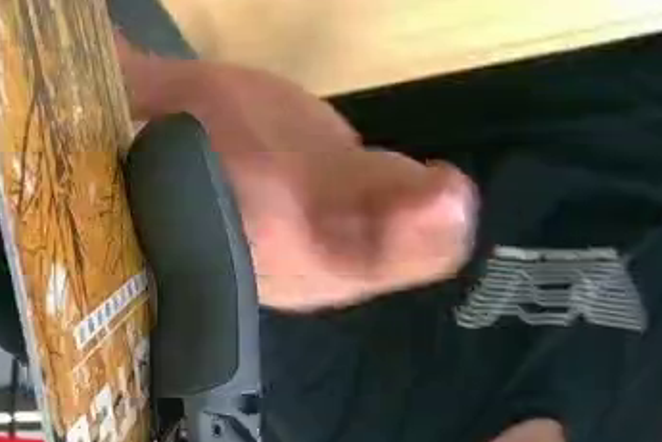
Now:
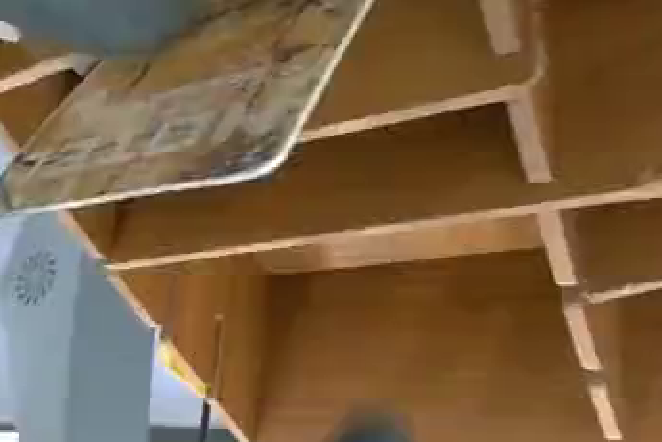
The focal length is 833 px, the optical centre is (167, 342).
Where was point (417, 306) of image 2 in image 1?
out of view
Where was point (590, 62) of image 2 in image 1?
out of view
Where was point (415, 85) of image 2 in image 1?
out of view
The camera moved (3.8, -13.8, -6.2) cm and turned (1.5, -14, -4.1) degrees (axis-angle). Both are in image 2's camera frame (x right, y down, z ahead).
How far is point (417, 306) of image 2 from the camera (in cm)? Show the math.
Match in image 1: out of view, so can't triangulate
Depth by eye ≈ 23.8 cm
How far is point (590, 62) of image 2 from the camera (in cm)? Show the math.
Match in image 1: out of view, so can't triangulate
Depth by eye ≈ 15.1 cm
